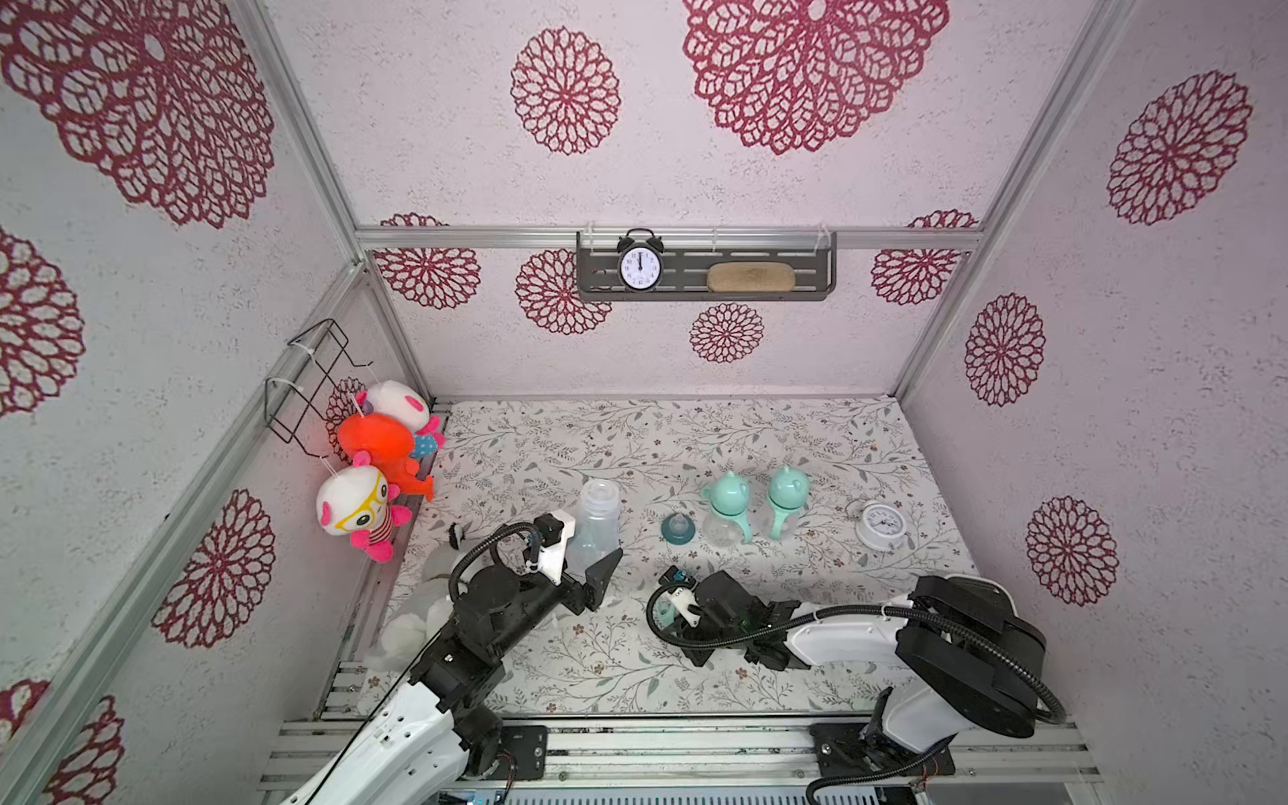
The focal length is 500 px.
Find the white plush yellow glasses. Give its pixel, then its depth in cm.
(355, 502), 81.3 cm
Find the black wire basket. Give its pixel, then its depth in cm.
(286, 406), 73.8 cm
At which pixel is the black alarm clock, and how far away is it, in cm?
(640, 251), 90.7 cm
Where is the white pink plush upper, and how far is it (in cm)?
(396, 398), 95.3 cm
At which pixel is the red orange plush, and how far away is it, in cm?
(375, 435), 90.3 cm
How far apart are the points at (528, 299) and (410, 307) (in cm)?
25.5
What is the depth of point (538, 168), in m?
0.867
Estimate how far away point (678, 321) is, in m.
1.123
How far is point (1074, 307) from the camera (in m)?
0.782
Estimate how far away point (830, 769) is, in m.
0.739
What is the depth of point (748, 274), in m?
0.920
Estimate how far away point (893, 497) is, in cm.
105.7
